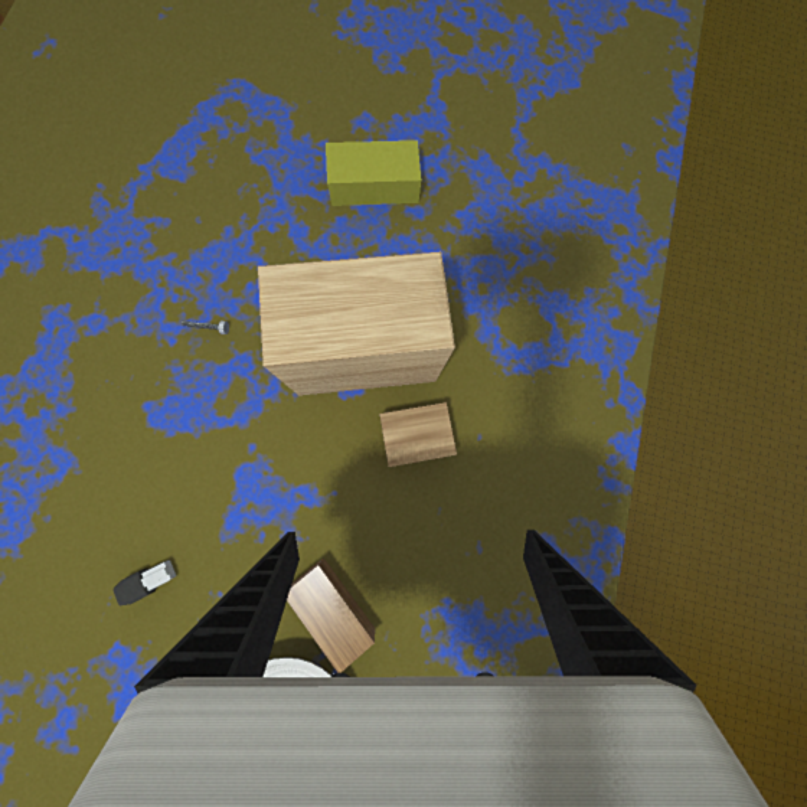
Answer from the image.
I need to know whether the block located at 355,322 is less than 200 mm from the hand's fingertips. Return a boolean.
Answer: True
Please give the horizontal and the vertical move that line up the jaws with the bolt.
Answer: 136 mm left and 63 mm up.
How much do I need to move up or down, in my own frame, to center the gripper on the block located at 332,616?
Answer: That's 92 mm down, gripper frame.
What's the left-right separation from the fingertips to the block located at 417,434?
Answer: About 5 mm right, I think.
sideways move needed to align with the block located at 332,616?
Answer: My estimate is 47 mm left.
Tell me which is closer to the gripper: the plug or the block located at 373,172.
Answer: It's the plug that's closer.
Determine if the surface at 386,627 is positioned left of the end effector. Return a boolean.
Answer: True
